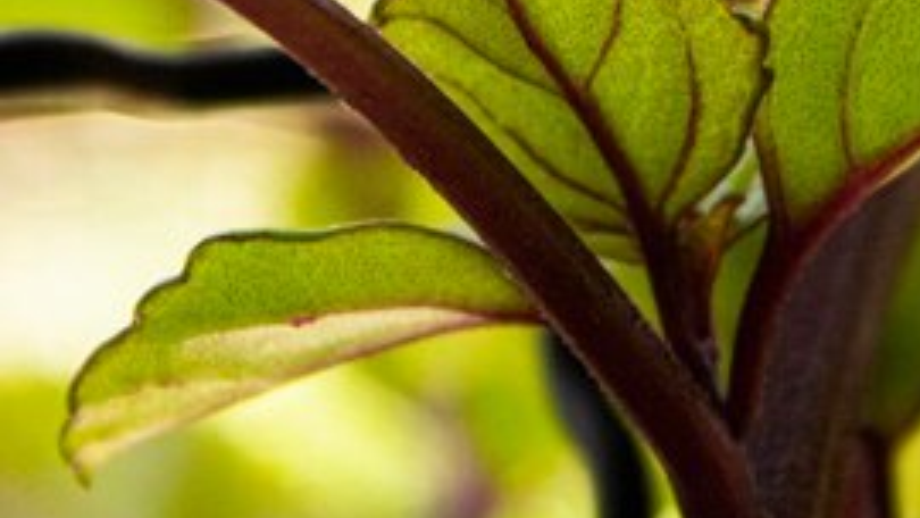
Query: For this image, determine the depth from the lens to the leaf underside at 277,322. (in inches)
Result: 6.7 inches
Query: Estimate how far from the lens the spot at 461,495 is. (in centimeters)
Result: 29.0 centimeters
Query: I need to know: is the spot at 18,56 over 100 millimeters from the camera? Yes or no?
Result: yes
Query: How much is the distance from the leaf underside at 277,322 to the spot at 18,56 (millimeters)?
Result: 59 millimeters
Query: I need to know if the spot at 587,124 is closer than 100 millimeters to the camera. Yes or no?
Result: no
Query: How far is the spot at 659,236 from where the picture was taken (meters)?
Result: 0.177 meters
